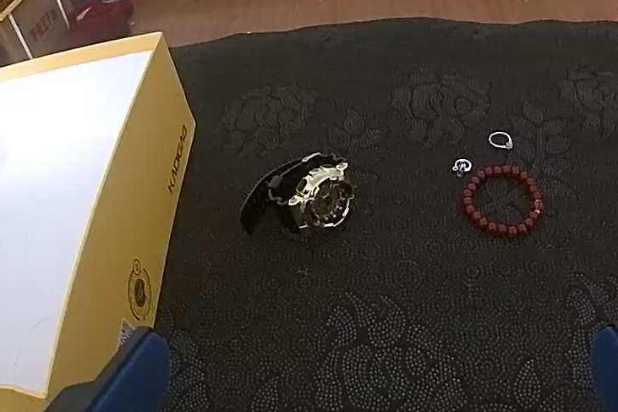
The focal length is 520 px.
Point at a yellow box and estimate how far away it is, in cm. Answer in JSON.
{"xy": [14, 263], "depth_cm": 37.8}
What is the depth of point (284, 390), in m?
0.312
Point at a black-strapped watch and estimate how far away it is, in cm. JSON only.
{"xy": [310, 190], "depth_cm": 36.3}
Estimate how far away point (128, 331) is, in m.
0.298
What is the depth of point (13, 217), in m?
0.413
